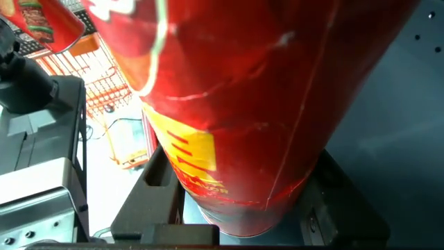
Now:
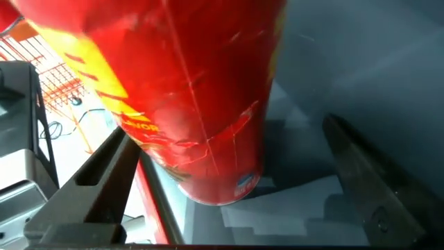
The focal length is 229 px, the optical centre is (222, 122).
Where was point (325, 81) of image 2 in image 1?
[351, 141]
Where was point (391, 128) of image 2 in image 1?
[415, 200]
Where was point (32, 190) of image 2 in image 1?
[64, 196]
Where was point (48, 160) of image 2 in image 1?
[81, 168]
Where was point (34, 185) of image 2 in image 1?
[67, 192]
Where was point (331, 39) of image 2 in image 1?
[361, 99]
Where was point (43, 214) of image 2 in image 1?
on the gripper
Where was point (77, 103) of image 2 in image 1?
[109, 110]
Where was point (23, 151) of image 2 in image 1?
[63, 159]
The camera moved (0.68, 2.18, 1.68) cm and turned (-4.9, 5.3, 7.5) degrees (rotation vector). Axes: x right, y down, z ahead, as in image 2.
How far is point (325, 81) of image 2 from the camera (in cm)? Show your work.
Same point in image 1: (351, 141)
Lens distortion: small
Without the rotation = (351, 141) rotated by (4.9, -5.3, -7.5) degrees = (324, 106)
Shift in y = 106 − 81 = 25 px
Pixels from centre = 106 − 122 = -16 px
Depth = (focal length × move down − pixels from centre × move ahead) / shift = (229 × 2.18 − (-16) × 1.68) / 25 = (499.22 − (-26.88)) / 25 = 526.1 / 25 = 21.0 cm
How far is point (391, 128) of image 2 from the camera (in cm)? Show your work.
Same point in image 1: (415, 200)
Lens distortion: small
Without the rotation = (415, 200) rotated by (4.9, -5.3, -7.5) degrees = (384, 152)
Shift in y = 152 − 128 = 24 px
Pixels from centre = 152 − 122 = 30 px
Depth = (focal length × move down − pixels from centre × move ahead) / shift = (229 × 2.18 − 30 × 1.68) / 24 = (499.22 − 50.4) / 24 = 448.82 / 24 = 18.7 cm
